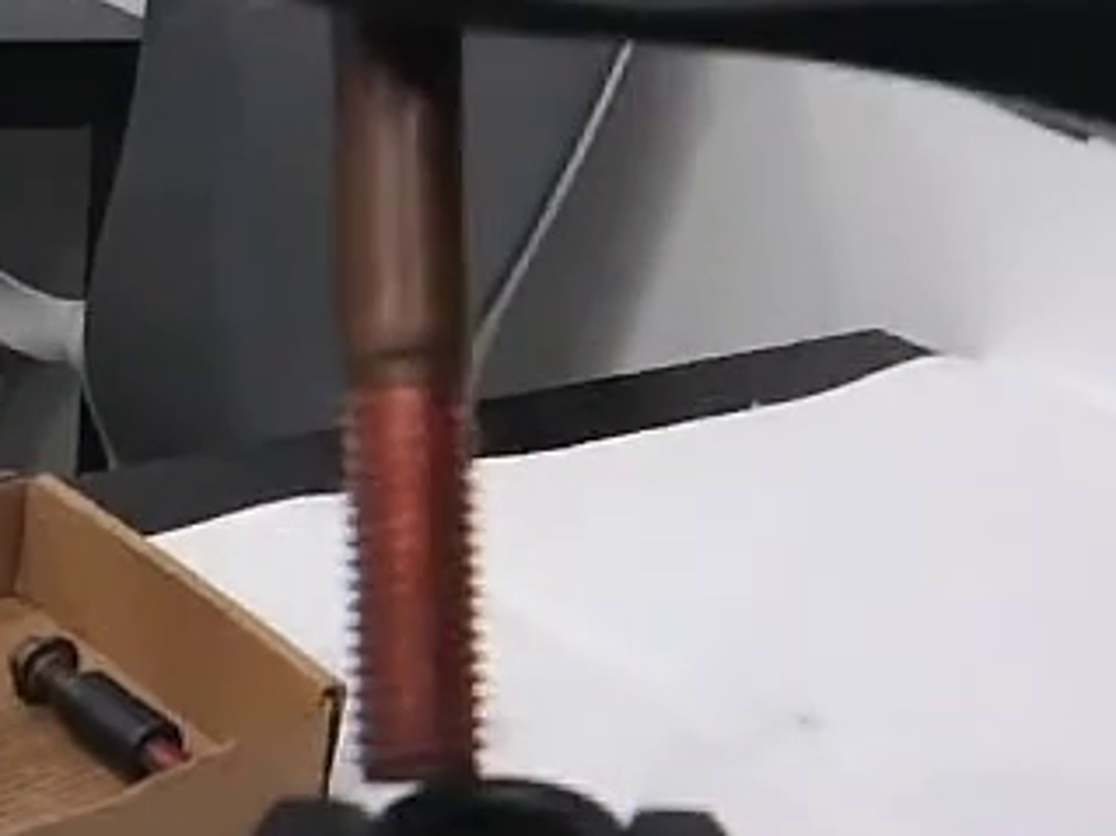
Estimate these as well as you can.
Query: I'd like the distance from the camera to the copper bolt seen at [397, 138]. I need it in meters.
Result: 0.110 meters
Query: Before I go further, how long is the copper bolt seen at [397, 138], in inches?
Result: 1.9 inches
